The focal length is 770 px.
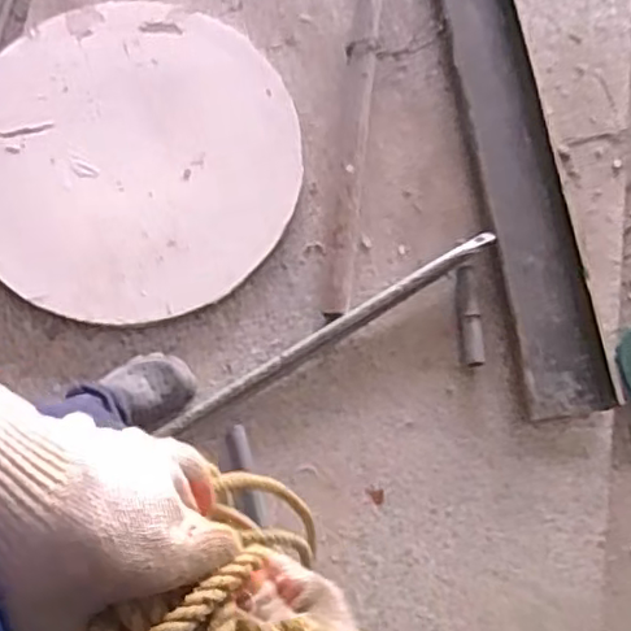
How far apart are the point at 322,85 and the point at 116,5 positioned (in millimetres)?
456

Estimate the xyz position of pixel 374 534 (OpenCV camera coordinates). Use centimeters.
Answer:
(10.1, 38.6, 135.3)

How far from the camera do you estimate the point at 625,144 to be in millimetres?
1664

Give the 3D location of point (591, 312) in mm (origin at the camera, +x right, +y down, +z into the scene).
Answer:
(509, -2, 1524)

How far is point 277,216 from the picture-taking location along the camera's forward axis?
150.1 centimetres

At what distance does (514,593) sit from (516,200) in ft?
2.399

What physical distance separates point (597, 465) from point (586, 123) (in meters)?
0.686

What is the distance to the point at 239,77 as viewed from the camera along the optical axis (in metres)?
1.578

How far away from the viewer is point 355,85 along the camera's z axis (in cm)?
155.3

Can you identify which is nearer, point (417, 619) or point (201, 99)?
point (417, 619)

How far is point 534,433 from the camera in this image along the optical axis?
1.439m

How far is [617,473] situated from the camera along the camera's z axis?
1471 millimetres

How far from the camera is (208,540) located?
35.3cm

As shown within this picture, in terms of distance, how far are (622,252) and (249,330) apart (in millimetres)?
743

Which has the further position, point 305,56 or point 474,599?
point 305,56

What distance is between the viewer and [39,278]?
1412 mm

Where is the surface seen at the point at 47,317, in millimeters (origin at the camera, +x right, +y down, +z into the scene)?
(-502, 3, 1397)

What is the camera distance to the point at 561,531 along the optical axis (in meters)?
1.408

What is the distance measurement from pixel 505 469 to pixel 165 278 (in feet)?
2.332

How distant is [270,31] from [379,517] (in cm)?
101.3

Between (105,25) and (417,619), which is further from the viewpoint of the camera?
(105,25)
